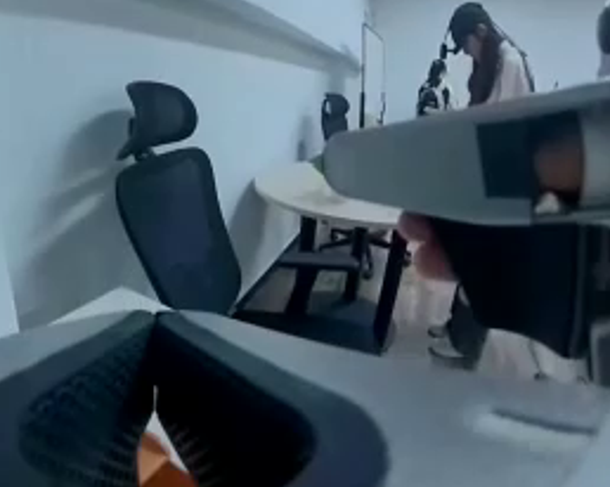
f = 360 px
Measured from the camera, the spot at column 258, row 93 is 161.6 cm away.
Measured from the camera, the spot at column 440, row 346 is 178.8 cm away.
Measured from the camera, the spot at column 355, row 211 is 132.2 cm away.
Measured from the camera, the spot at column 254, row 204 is 181.6 cm away.
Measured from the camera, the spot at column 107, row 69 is 69.5 cm away.
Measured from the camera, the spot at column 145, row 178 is 73.8 cm away.
